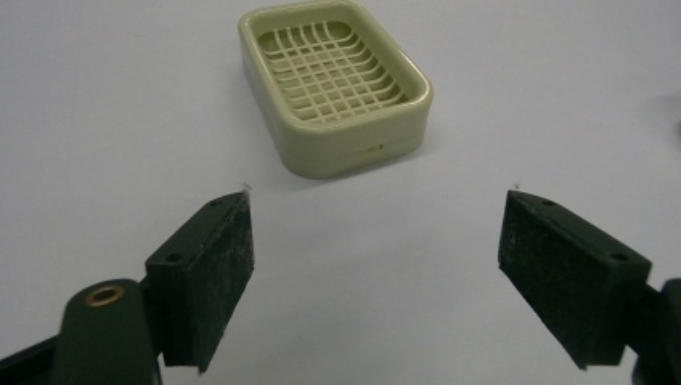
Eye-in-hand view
farther item, the dish at (334, 79) vs pixel (620, 263) ... The dish at (334, 79)
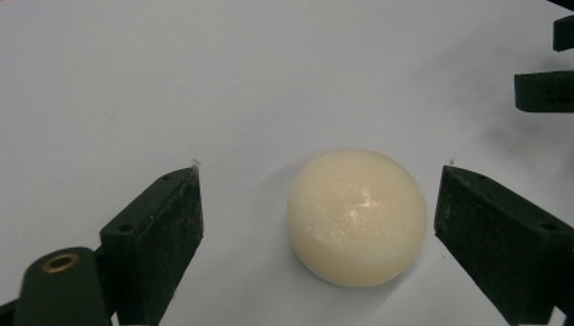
farther item, pixel (73, 170) vs the soap at (355, 214) ... Pixel (73, 170)
